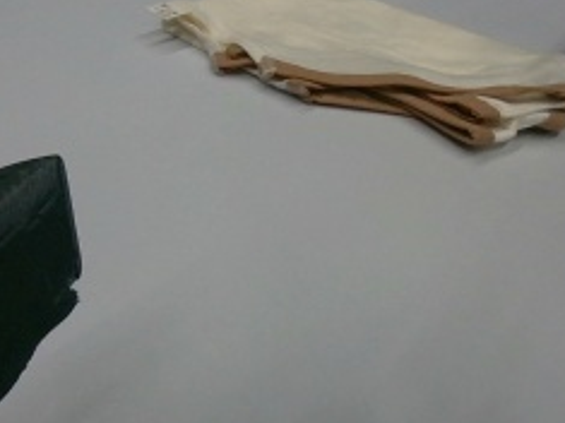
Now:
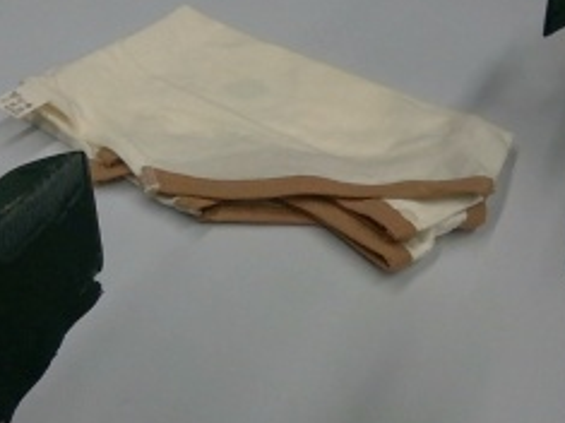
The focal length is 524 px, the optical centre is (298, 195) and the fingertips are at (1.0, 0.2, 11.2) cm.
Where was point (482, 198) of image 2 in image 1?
out of view
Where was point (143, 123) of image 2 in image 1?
[264, 36]
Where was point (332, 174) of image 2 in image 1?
[425, 77]
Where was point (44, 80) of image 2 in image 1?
[186, 1]
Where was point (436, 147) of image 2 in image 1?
[523, 71]
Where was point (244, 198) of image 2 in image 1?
[346, 85]
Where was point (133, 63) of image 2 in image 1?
[258, 3]
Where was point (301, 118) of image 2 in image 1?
[400, 48]
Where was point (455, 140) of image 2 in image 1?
[543, 66]
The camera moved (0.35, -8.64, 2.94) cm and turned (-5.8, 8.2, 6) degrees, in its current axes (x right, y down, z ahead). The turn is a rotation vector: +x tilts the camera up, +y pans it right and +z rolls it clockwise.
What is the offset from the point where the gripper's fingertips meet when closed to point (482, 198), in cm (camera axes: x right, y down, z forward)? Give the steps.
Match in image 1: out of view, so can't triangulate
Estimated depth ≈ 24.2 cm
Right of the camera = (x - centre x) · depth / focal length = (482 - 298) · 24.2 / 524 = 8.5 cm
Down from the camera = (y - centre y) · depth / focal length = (198 - 195) · 24.2 / 524 = 0.1 cm
From the fingertips = (right, down, depth) - fingertips = (8.5, 0.1, 24.2) - (1.0, 0.2, 11.2) = (7.5, -0.1, 13.0) cm
Between the fingers? no
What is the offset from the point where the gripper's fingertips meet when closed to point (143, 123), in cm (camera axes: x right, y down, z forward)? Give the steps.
Match in image 1: (264, 36)
Lens distortion: small
Without the rotation = (264, 36) rotated by (5.8, -8.2, -6) degrees = (164, -20)
Disparity in y = -20 - 123 = -143 px
Pixels from centre = -20 - 195 = -215 px
Depth = (focal length · move down - pixels from centre · move ahead) / disparity = (524 · (-8.64) - (-215) · 2.94) / (-143) = (-4527.36 - (-632.1)) / (-143) = -3895.26 / (-143) = 27.2 cm
Right of the camera = (x - centre x) · depth / focal length = (143 - 298) · 27.2 / 524 = -8.0 cm
Down from the camera = (y - centre y) · depth / focal length = (123 - 195) · 27.2 / 524 = -3.7 cm
From the fingertips = (right, down, depth) - fingertips = (-8.0, -3.7, 27.2) - (1.0, 0.2, 11.2) = (-9.0, -3.9, 16.0) cm
Between the fingers? no
